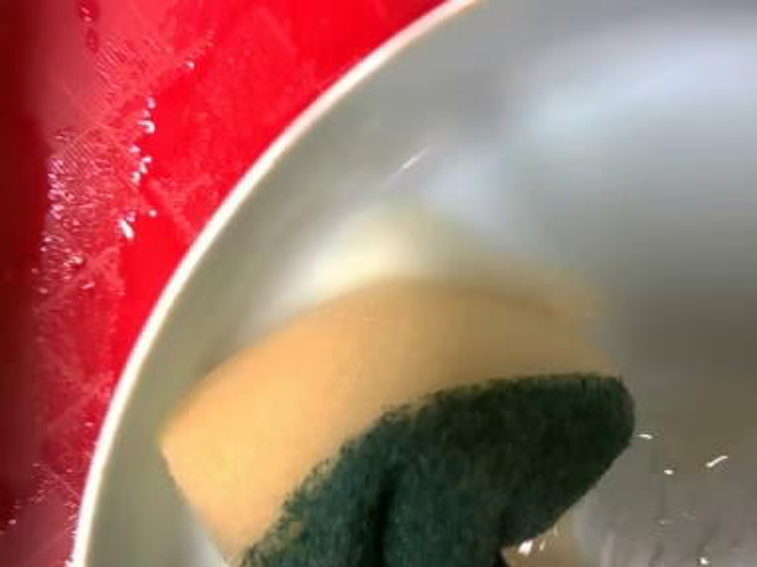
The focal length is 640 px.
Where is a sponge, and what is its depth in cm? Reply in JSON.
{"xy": [392, 441], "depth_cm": 7.9}
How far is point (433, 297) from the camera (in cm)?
8.9
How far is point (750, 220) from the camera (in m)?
0.097
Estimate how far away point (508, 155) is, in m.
0.090
